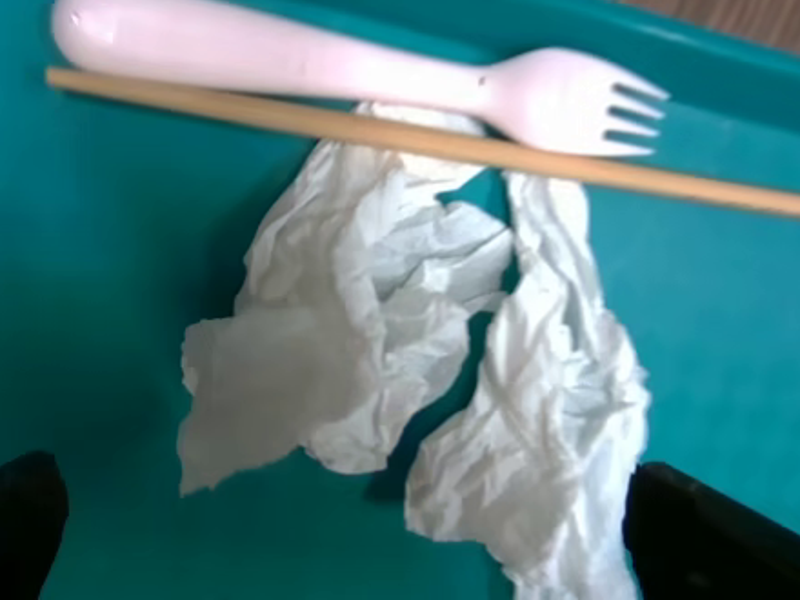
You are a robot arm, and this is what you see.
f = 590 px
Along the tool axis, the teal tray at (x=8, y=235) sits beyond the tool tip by 6.6 cm.
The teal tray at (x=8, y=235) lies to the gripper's left.
